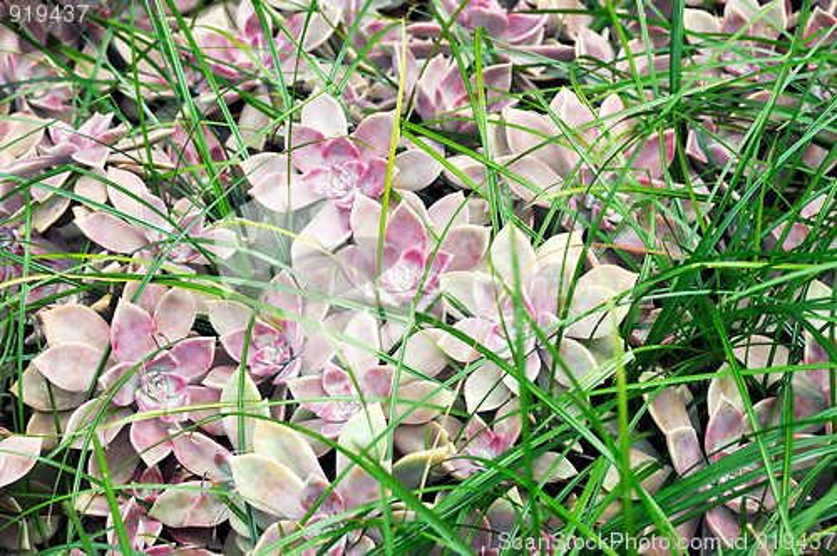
### Measure the fleshy leaf at (268,484) for me, longest side.
around 4.2 cm

